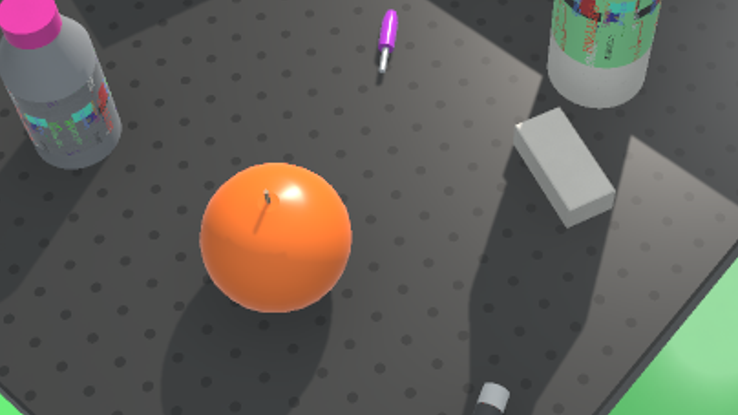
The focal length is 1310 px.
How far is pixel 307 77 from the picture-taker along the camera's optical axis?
2.614 feet

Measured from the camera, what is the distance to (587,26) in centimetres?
71.4

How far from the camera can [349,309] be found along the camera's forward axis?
716 millimetres

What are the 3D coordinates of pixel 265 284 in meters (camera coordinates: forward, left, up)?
(0.667, 0.052, -0.039)

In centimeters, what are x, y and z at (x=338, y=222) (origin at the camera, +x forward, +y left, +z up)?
(68.0, 1.5, -0.8)

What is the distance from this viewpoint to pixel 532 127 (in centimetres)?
74.6

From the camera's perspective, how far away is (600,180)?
72.5cm

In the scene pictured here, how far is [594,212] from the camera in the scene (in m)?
0.73

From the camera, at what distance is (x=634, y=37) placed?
721 mm

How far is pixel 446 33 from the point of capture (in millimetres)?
809

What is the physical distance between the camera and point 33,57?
695mm
